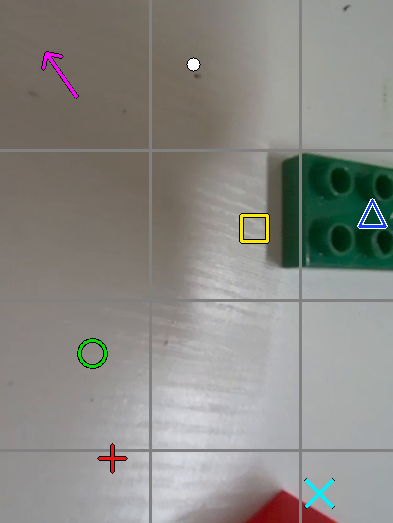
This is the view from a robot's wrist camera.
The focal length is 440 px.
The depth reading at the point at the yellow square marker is 5 inches.
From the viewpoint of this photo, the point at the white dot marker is 5 inches away.
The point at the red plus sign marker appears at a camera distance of 4 inches.
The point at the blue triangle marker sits 5 inches from the camera.
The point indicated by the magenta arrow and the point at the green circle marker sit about 3 inches from each other.
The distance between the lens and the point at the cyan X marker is 5 inches.
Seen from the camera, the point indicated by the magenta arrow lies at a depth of 4 inches.
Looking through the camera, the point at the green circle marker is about 4 inches away.
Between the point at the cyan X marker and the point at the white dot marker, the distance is 5 inches.
